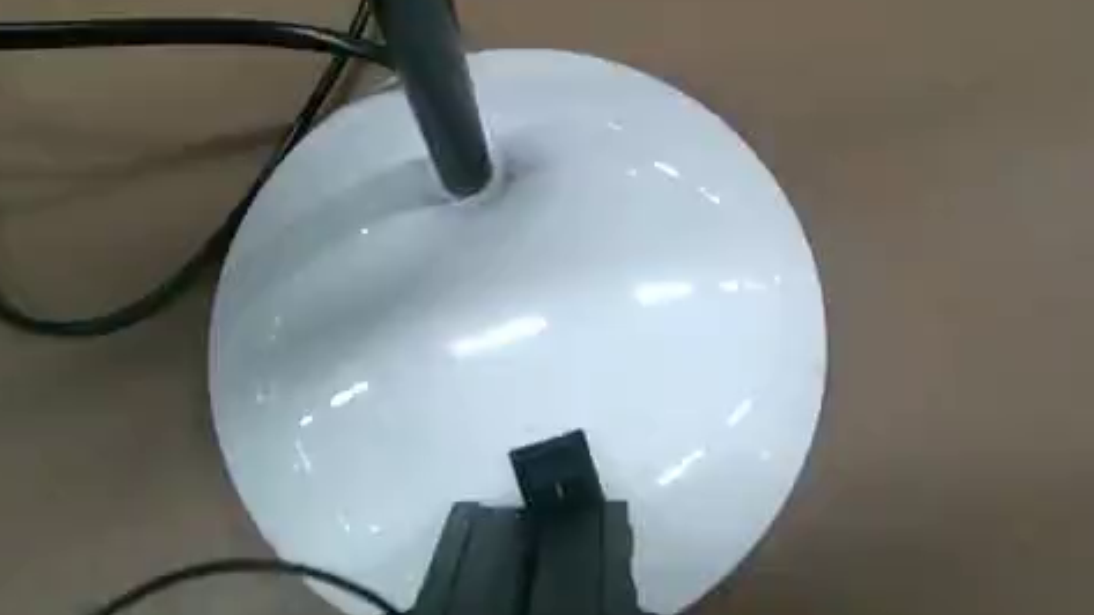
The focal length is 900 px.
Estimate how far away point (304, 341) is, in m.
0.20
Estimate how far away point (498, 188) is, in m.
0.20
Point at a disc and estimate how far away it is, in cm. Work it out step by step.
Location: (408, 331)
Endpoints: (213, 318), (825, 340)
Span in pixels = √((825 - 213)² + (340 - 318)²) = 612 px
Real span ≈ 13.9 cm
Distance = focal length × real span / span in pixels = 900 × 13.9 / 612 = 20.4 cm
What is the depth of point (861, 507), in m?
0.20
